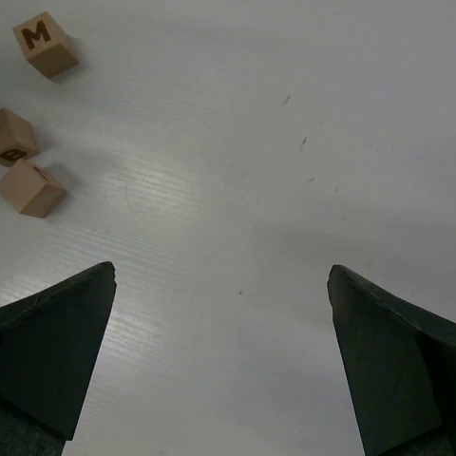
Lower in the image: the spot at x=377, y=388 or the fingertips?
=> The spot at x=377, y=388.
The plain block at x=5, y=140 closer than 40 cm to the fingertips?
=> Yes.
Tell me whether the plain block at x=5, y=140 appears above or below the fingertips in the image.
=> Above.
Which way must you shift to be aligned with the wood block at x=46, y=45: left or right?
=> Left.
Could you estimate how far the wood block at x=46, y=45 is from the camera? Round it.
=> Around 27 cm.
